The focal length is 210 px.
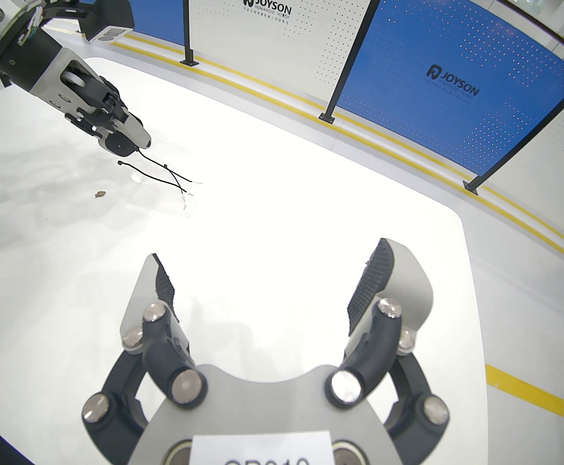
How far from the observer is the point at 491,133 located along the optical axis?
57.12 inches

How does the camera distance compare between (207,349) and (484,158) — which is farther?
(484,158)

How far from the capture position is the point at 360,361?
0.07 m

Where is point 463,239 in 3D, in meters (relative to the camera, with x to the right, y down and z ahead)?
(0.347, 0.021, 0.390)

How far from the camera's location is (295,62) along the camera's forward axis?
155.4 cm

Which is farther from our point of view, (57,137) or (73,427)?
(57,137)

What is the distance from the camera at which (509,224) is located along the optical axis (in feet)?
5.74

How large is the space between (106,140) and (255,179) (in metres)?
0.20

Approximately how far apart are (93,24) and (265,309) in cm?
36.8

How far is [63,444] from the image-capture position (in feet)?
0.47

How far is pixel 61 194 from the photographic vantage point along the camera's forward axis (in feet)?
0.88

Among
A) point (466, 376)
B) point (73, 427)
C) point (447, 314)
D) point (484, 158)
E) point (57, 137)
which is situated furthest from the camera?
point (484, 158)

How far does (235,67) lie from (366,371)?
214.8 cm

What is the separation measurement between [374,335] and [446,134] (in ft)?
6.84

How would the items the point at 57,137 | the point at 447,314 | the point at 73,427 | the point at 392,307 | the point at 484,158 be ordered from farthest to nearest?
the point at 484,158
the point at 57,137
the point at 447,314
the point at 73,427
the point at 392,307

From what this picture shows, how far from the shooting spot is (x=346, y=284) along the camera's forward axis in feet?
0.93

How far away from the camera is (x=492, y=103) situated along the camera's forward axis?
4.366 feet

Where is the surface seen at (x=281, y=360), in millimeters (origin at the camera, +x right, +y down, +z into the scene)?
(4, 132, 215)

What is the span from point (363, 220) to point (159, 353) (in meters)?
0.35

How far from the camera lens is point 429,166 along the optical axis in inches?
68.33

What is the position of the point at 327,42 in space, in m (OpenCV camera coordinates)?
(0.344, -1.255, 1.404)

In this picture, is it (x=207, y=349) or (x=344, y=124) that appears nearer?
(x=207, y=349)

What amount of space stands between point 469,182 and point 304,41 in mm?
1729
